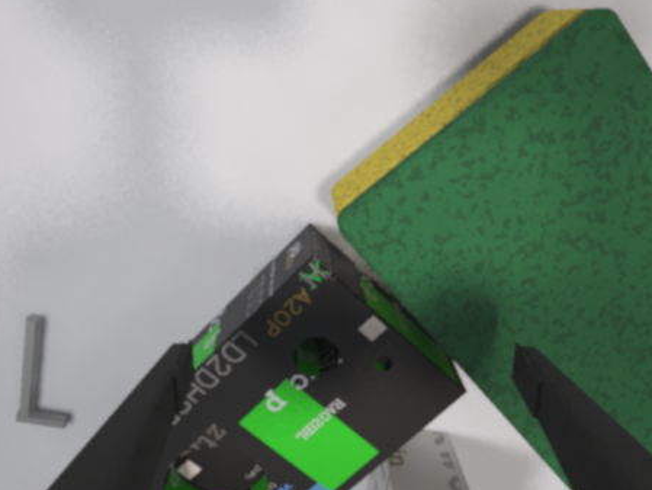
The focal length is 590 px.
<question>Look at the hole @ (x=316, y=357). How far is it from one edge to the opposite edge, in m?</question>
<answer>0.01</answer>
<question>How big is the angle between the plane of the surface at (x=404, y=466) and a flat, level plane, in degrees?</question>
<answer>90</answer>
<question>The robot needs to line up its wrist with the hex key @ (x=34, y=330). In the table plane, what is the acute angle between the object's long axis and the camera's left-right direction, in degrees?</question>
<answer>77</answer>
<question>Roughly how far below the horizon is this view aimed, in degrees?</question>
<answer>69</answer>
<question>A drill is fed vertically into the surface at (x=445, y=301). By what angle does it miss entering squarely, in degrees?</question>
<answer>0</answer>
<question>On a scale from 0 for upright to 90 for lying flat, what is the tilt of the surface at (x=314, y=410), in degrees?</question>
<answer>90</answer>
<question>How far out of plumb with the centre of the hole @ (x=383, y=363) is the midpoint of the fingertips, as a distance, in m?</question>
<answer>0.02</answer>
